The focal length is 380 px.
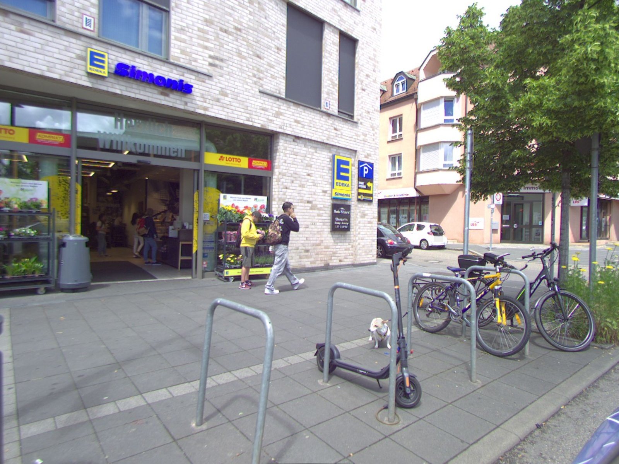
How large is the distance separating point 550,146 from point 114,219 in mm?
21372

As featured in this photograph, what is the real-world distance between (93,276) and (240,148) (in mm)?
5364

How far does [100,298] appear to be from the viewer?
6.64 metres

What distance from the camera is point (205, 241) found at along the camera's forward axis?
364 inches

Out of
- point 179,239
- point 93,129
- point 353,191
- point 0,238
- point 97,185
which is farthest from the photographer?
point 97,185

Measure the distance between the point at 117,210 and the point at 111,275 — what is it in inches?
554

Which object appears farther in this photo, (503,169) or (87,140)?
(87,140)

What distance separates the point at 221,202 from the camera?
363 inches

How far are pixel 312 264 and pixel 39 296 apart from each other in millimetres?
6421

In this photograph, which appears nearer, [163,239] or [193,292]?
[193,292]

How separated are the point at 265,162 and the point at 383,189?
20.0 metres

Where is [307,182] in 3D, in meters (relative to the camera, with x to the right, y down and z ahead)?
(-0.06, -1.34, 10.73)

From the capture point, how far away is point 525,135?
19.0 ft

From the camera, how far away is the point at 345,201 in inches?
465

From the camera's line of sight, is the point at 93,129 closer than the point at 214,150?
Yes

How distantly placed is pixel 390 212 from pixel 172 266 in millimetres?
21151

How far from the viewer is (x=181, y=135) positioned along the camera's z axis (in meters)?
9.07

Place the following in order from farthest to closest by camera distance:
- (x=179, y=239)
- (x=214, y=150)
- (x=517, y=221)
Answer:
1. (x=517, y=221)
2. (x=214, y=150)
3. (x=179, y=239)

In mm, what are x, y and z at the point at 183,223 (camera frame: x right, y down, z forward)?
(-3583, -238, 10952)

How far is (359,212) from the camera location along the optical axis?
1228cm

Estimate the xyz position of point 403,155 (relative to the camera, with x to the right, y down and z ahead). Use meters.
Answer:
(6.81, -5.34, 27.66)

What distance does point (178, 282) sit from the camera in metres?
8.39

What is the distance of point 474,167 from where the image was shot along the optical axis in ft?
22.9
